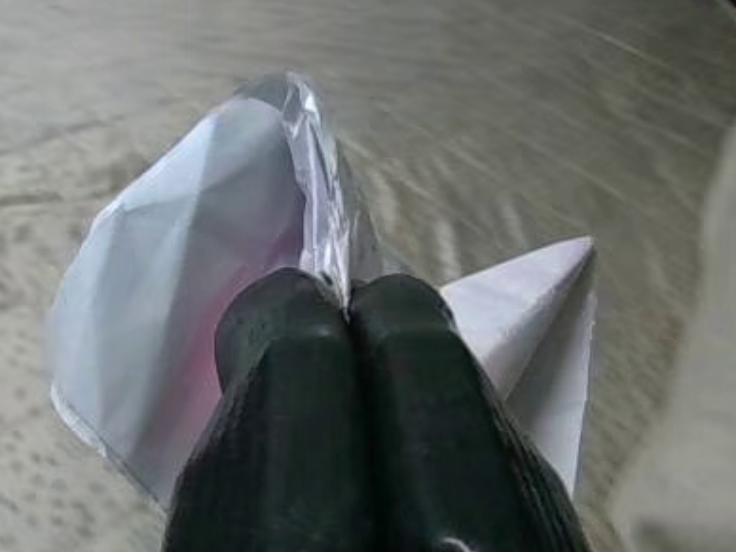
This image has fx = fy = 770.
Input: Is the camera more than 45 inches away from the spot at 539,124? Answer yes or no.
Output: No
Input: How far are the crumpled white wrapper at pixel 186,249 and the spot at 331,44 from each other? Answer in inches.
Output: 35.0 inches
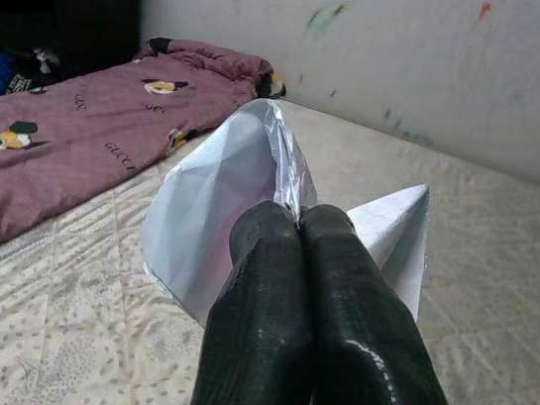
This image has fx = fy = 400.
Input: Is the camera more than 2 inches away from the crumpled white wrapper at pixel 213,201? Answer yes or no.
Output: Yes
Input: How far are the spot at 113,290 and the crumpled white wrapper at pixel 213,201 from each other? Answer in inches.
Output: 20.0 inches
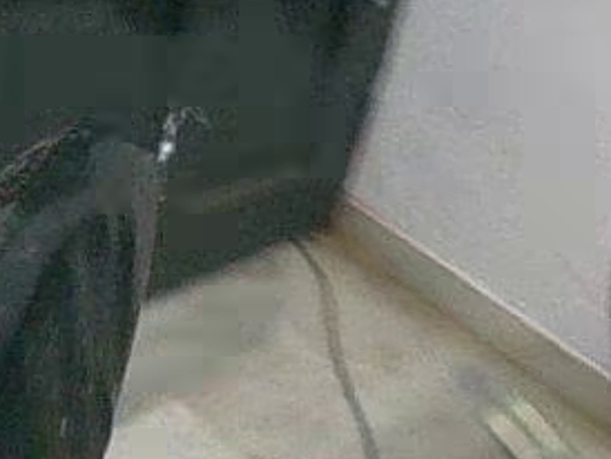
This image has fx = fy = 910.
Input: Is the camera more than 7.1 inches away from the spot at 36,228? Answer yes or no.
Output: No
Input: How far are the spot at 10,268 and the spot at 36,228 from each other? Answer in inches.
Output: 0.2 inches
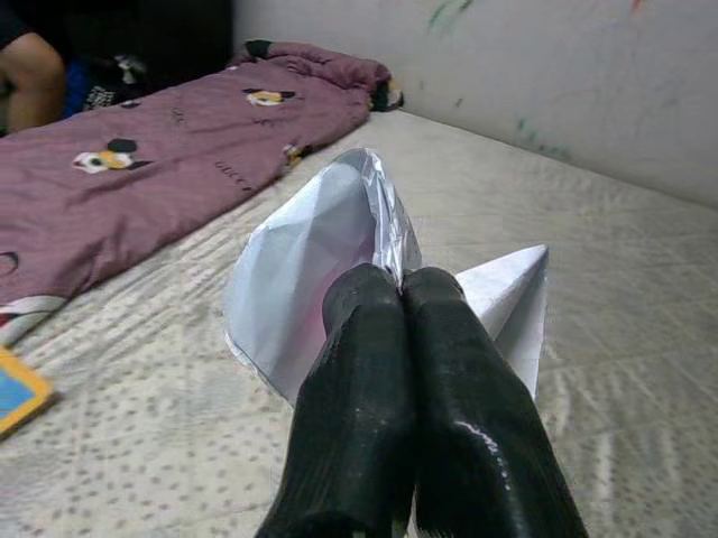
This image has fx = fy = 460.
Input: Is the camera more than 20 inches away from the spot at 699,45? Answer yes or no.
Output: Yes
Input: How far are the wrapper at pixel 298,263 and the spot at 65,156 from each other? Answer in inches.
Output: 35.4 inches
